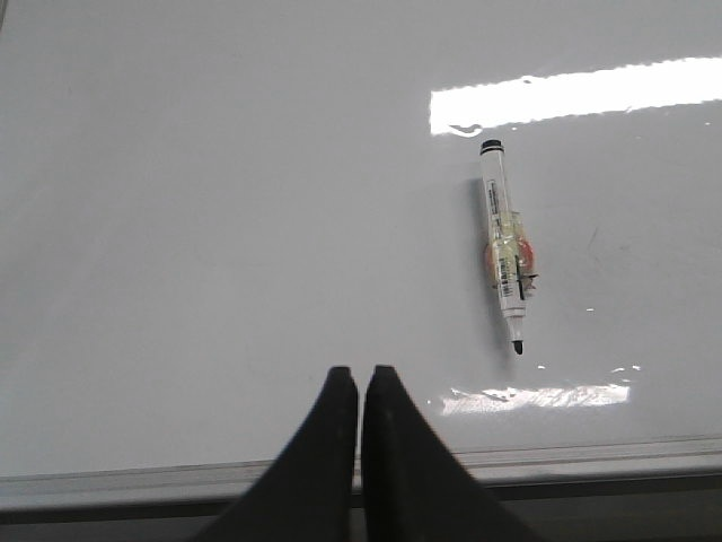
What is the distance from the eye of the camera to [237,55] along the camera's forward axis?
1.434 ft

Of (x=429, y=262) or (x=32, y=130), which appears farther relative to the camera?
(x=32, y=130)

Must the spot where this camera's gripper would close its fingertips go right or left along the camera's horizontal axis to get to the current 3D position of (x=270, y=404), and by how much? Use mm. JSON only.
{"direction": "left", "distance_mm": 56}

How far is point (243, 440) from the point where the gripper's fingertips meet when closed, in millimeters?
244

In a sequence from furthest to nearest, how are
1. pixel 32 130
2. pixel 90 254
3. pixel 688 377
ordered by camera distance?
pixel 32 130 > pixel 90 254 > pixel 688 377

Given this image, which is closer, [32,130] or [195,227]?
[195,227]

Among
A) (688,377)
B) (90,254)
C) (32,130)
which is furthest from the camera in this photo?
(32,130)

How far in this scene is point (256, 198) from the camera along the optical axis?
39.2 cm

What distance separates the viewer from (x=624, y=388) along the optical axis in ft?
1.11

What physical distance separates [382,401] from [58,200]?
382 mm

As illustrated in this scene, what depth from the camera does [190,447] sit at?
0.34 m

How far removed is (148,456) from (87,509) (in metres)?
0.04

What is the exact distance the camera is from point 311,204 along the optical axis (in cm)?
38.8

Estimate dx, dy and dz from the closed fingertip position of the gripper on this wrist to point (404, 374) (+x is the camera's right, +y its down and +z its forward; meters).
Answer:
(0.027, 0.045, 0.228)

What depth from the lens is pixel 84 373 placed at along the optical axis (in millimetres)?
356

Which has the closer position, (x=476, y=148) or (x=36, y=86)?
(x=476, y=148)

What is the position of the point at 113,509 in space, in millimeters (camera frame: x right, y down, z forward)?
(-145, 152, 327)

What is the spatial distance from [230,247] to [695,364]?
0.30m

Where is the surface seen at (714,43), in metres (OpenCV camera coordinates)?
(0.258, -0.149, 0.410)

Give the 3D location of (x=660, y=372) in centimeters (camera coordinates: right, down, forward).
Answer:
(18.1, 7.5, 34.0)

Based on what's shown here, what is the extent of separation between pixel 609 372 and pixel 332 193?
211 mm

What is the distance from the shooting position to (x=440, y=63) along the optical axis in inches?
16.57

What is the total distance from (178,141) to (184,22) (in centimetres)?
11.1

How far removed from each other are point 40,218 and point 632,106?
0.43 metres

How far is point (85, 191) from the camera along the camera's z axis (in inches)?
15.86

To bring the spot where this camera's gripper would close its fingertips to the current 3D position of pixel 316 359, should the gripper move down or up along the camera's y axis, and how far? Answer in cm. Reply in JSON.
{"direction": "down", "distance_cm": 3.7}

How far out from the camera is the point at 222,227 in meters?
0.39
